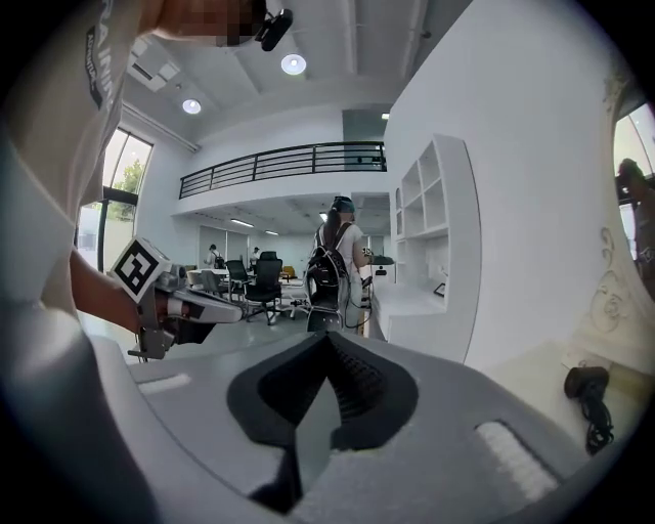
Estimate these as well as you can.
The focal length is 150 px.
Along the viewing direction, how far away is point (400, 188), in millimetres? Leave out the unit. 1445
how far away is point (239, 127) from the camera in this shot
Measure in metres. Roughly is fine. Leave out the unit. 3.09
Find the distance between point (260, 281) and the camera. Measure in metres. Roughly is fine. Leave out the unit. 2.43
